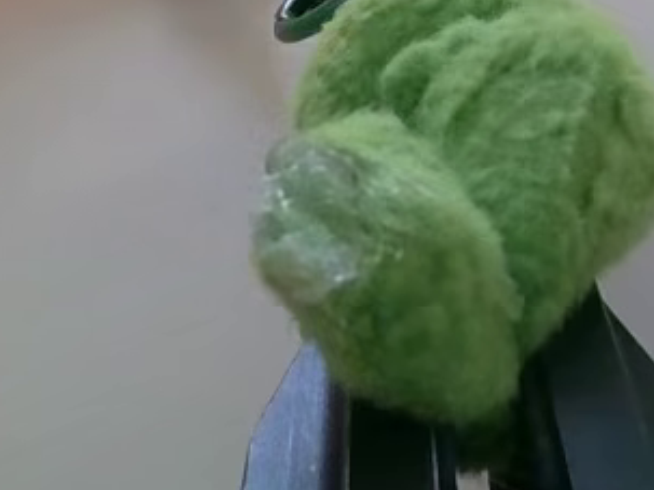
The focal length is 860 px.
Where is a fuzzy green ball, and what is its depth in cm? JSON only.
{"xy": [462, 206], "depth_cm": 6.6}
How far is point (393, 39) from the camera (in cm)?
8.0
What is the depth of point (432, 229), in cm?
6.2
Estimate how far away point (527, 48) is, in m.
0.075
